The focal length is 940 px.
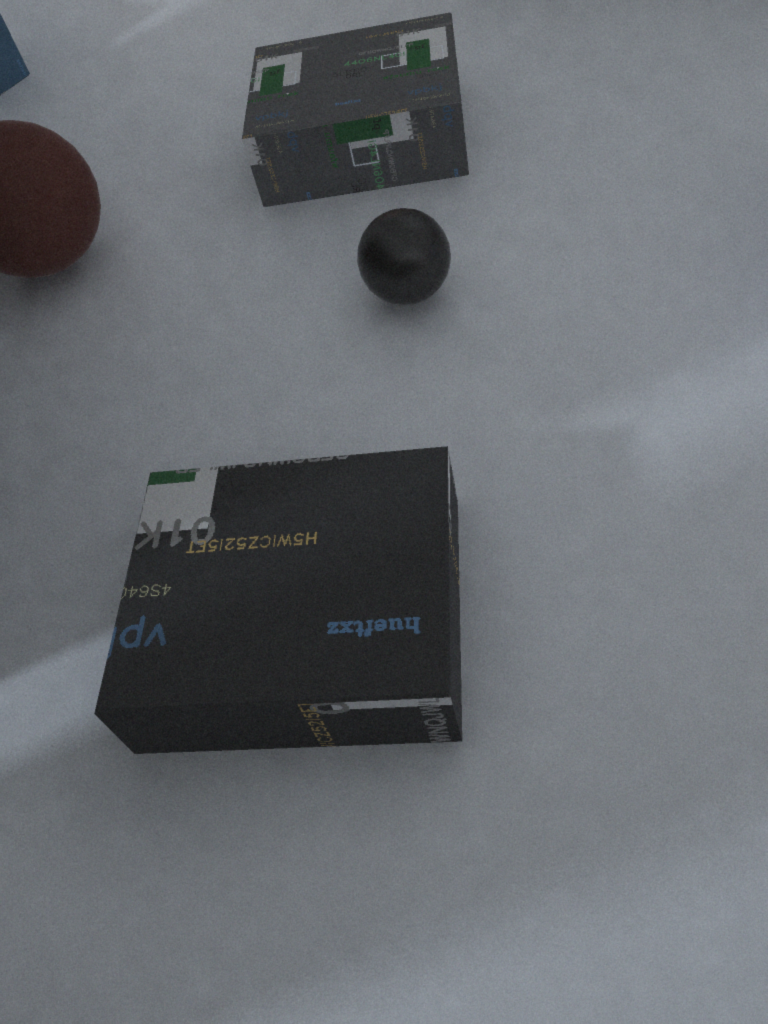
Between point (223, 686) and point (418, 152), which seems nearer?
point (223, 686)

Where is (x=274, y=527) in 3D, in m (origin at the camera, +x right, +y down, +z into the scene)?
(-0.029, 0.004, 0.243)

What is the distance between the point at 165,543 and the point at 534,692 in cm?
10.3

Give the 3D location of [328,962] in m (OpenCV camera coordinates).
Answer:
(-0.012, 0.098, 0.203)

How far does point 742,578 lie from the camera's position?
0.241 meters

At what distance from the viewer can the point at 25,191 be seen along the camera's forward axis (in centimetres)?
33.0

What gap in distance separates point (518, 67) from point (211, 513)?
26.8 centimetres

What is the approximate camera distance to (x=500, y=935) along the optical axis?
0.657 feet

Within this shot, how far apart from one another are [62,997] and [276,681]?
0.274 ft

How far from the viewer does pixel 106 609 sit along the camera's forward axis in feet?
0.886

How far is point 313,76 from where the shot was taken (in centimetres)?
36.8

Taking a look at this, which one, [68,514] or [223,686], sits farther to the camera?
[68,514]

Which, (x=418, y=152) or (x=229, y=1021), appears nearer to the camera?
(x=229, y=1021)

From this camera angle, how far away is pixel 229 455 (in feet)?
0.977

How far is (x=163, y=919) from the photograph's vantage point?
21.5 centimetres

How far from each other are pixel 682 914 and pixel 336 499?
0.412ft

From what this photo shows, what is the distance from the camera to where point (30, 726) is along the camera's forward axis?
0.251 m
